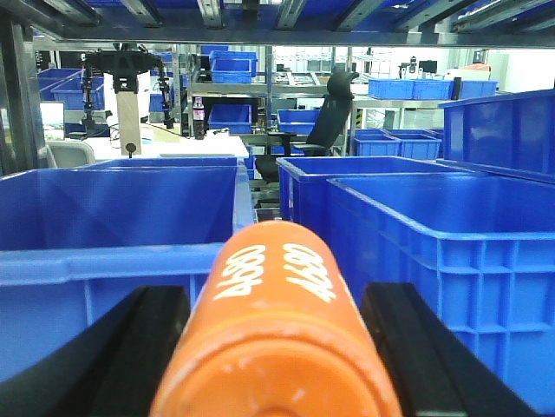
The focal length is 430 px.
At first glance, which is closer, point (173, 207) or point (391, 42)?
point (173, 207)

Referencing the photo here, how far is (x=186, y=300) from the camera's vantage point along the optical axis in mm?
111

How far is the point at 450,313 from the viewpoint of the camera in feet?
1.097

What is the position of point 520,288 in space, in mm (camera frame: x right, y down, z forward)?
(194, 76, 333)

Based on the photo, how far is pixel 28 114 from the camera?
892 millimetres

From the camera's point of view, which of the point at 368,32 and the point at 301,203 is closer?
the point at 301,203

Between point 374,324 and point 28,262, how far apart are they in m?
0.221

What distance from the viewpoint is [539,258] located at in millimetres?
328

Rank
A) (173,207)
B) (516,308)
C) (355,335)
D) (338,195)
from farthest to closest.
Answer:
(173,207) > (338,195) > (516,308) > (355,335)

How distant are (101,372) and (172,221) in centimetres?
64.1

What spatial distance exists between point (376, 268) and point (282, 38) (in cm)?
75.6

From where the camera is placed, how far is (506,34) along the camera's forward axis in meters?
1.039

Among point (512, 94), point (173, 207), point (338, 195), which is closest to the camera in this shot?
point (338, 195)

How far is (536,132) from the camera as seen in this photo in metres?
0.741

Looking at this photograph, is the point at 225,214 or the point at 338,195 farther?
the point at 225,214

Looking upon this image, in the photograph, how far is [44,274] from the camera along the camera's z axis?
0.818ft

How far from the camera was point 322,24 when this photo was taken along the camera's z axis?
1.043 m

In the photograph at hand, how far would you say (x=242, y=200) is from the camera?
42.6cm

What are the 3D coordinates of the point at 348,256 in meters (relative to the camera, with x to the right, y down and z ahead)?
(0.105, 0.087, 0.566)

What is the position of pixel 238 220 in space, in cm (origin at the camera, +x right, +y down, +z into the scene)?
(-2.4, 2.5, 35.4)

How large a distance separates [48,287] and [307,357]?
0.758 feet

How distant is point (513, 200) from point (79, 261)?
696 millimetres

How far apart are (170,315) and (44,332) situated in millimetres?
212
